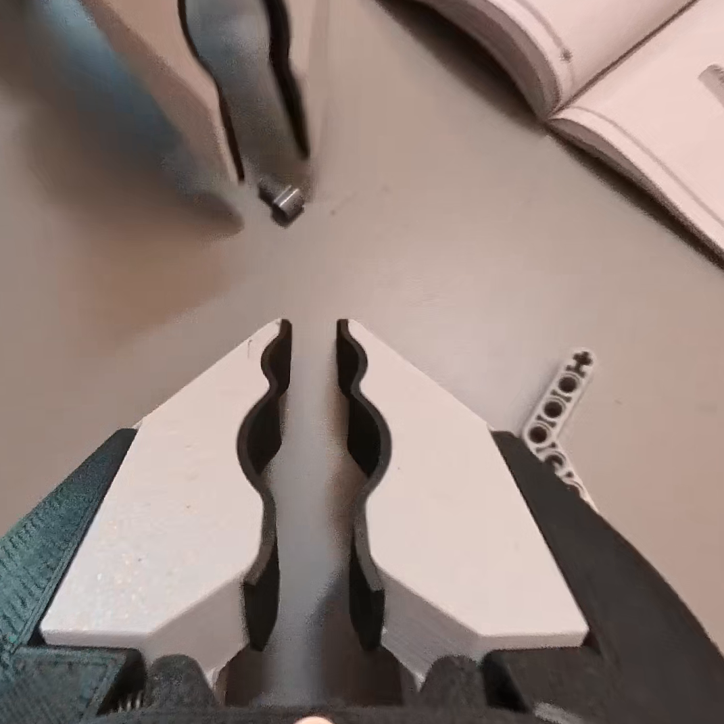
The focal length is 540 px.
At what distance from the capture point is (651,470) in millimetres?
149

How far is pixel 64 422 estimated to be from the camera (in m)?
0.150

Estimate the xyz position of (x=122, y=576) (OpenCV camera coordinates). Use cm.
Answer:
(-3.1, 2.8, 6.6)

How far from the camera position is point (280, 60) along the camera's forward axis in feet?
0.468

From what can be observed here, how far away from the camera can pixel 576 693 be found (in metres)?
0.059

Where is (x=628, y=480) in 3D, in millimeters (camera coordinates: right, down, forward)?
(67, 31, 148)

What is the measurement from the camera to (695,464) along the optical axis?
0.149 metres

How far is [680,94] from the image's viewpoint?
0.180 m

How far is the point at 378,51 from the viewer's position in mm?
194

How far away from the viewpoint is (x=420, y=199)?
17.5cm

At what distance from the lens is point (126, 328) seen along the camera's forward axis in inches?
6.28

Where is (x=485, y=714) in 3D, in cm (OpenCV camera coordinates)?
(1.1, 3.4, 5.3)
